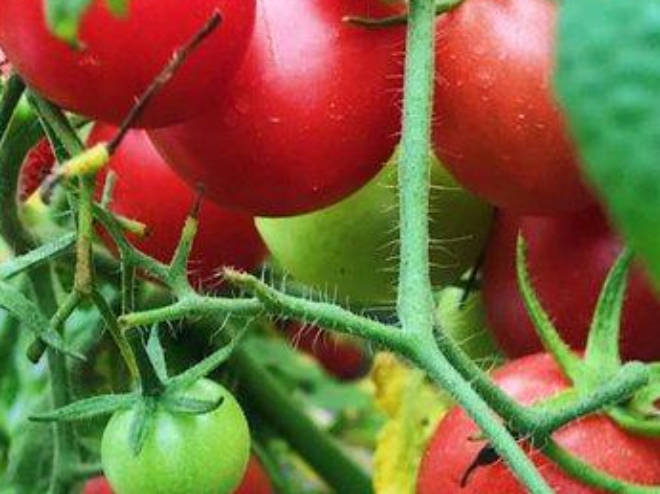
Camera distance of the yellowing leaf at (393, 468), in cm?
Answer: around 34.9 cm
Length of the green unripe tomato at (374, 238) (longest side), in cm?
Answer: around 3.2 cm
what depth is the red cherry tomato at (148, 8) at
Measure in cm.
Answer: around 25.0 cm
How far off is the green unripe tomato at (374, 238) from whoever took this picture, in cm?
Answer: around 31.1 cm
